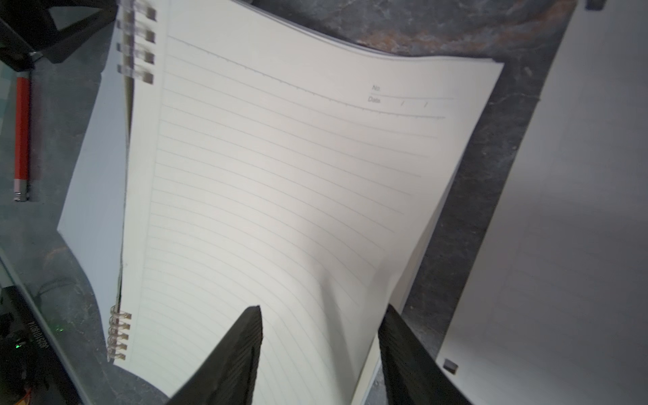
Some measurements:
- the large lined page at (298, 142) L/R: left
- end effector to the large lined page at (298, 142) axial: 63 millimeters
